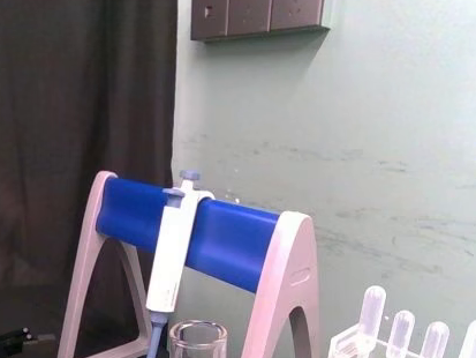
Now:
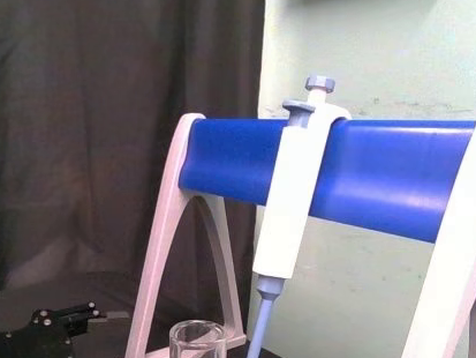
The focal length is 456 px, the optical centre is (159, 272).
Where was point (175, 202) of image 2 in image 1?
[94, 242]
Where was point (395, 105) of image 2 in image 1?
[279, 149]
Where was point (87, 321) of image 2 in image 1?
[21, 344]
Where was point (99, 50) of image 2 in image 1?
[30, 91]
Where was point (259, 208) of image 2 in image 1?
hidden
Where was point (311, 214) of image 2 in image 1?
[187, 265]
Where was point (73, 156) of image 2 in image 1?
[7, 184]
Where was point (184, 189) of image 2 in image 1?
[100, 233]
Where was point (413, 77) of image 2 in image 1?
[291, 128]
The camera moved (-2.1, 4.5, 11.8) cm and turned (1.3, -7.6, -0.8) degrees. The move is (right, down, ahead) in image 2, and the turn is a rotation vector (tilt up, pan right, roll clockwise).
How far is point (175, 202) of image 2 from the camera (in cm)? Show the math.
Same point in image 1: (94, 242)
Lens distortion: small
Without the rotation = (94, 242) rotated by (-1.3, 7.6, 0.8) degrees = (155, 252)
Parallax in y = 252 - 202 = 50 px
Pixels from centre = 252 - 272 = -20 px
Depth = (focal length × move down - pixels from centre × move ahead) / parallax = (456 × 4.5 - (-20) × 11.8) / 50 = (2052 - (-236)) / 50 = 2288 / 50 = 45.8 cm
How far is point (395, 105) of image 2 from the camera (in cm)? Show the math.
Same point in image 1: (279, 149)
Lens distortion: small
Without the rotation = (279, 149) rotated by (-1.3, 7.6, 0.8) degrees = (347, 157)
Parallax in y = 157 - 105 = 52 px
Pixels from centre = 157 - 272 = -115 px
Depth = (focal length × move down - pixels from centre × move ahead) / parallax = (456 × 4.5 - (-115) × 11.8) / 52 = (2052 - (-1357)) / 52 = 3409 / 52 = 65.6 cm
